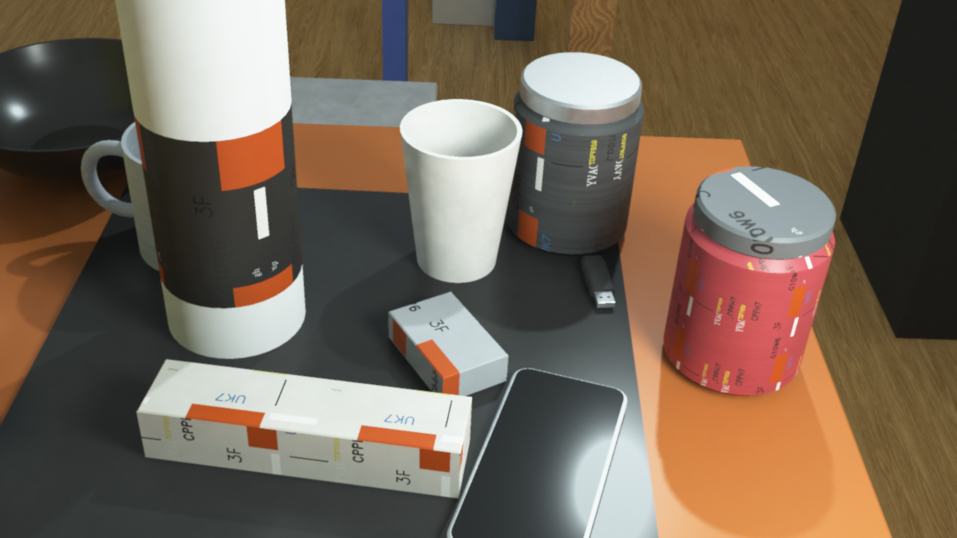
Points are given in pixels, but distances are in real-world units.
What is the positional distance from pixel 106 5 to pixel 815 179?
211.1cm

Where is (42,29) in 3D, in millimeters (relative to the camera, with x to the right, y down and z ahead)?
(-1246, -685, 3148)

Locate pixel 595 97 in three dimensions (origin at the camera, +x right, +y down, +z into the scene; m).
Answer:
(0.077, -0.113, 0.724)

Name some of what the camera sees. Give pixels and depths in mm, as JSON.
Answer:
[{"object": "box", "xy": [448, 346], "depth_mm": 669}]

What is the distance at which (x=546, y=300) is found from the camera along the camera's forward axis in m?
0.745

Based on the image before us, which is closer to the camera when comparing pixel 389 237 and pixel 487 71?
pixel 389 237

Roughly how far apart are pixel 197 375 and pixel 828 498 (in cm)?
36.0

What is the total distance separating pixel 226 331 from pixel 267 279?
43mm

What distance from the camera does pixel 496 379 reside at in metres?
0.672

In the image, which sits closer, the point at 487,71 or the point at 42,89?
the point at 42,89

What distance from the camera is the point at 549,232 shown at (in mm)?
772

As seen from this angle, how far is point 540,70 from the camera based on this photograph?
0.753m

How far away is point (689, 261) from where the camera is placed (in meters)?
0.649

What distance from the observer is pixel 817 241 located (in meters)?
0.617

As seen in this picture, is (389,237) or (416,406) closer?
(416,406)

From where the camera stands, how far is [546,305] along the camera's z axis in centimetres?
74.1

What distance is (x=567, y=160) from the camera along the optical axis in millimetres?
734

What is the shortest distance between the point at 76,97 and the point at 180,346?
324 millimetres
